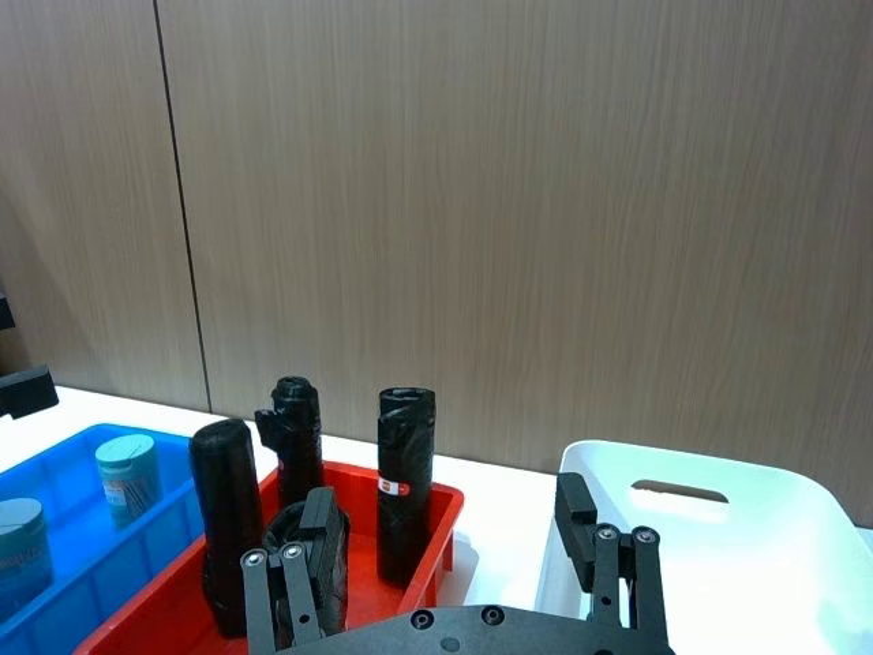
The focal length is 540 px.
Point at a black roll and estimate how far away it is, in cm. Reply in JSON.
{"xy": [407, 410], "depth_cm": 41.8}
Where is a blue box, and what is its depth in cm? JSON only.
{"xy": [104, 562], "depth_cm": 38.7}
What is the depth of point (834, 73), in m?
0.433
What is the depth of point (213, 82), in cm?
60.0
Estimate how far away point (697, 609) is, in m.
0.433
